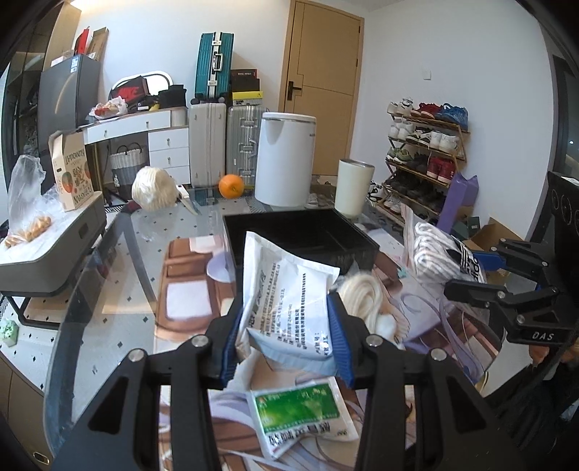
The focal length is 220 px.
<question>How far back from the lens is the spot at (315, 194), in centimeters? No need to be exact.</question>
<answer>65</answer>
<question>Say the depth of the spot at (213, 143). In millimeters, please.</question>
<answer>1579</answer>
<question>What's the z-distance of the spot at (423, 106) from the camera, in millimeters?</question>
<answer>1255</answer>
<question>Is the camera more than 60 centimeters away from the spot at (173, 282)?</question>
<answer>no</answer>
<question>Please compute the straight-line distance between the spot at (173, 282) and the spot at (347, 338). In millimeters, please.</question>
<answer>266</answer>
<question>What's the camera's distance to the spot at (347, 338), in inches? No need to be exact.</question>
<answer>3</answer>
